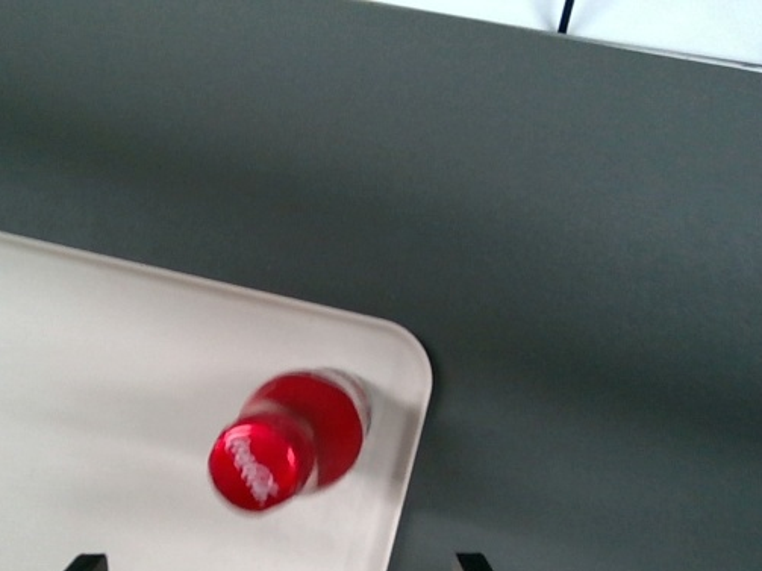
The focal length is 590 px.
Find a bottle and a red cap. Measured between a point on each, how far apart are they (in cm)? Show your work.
Bottle: at (296, 438), depth ≈ 20.5 cm
Red cap: at (262, 458), depth ≈ 19.9 cm
Difference across the image ≈ 1.3 cm
Depth difference = 20.5 - 19.9 = 0.6 cm
Distance = √(difference across the image² + depth difference²) = √(1.3² + 0.6²) = 1.4 cm
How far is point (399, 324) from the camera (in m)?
0.349
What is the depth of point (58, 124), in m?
0.373
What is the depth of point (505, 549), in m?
0.342
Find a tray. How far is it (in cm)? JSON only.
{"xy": [29, 394], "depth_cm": 37.5}
